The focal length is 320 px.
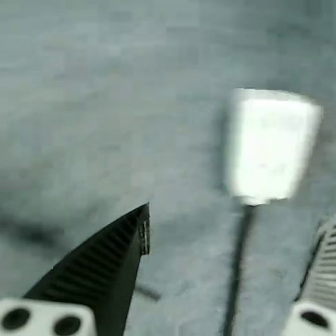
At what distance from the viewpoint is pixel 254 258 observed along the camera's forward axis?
19.2 cm

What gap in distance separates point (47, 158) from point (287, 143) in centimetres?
11.8

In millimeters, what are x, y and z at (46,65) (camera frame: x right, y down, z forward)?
(-55, -46, 143)

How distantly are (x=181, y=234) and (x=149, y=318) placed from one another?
7.2 cm

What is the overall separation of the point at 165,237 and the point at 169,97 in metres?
0.083

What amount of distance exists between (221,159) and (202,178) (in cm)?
1.5

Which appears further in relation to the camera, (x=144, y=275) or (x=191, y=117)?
(x=144, y=275)

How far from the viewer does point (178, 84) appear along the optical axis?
147mm

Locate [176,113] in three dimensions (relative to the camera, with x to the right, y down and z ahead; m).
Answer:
(0.004, -0.026, 0.153)

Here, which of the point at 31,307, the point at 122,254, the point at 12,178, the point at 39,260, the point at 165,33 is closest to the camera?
the point at 31,307

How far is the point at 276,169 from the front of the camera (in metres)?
0.147

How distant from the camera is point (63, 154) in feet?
0.535

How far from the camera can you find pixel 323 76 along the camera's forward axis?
0.145 meters

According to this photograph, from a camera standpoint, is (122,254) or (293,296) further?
(293,296)

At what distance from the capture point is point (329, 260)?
0.306 feet

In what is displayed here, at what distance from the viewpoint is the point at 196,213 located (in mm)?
179

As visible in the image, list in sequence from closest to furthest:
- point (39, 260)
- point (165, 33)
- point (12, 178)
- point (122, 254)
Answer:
point (122, 254) < point (165, 33) < point (12, 178) < point (39, 260)

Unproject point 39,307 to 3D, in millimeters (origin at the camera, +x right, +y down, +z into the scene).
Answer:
(-30, 32, 74)

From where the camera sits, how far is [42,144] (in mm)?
161

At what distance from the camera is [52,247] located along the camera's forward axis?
0.624ft

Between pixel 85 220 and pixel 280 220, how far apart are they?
111mm

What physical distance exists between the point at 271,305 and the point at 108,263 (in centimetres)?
15.2

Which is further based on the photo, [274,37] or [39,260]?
[39,260]
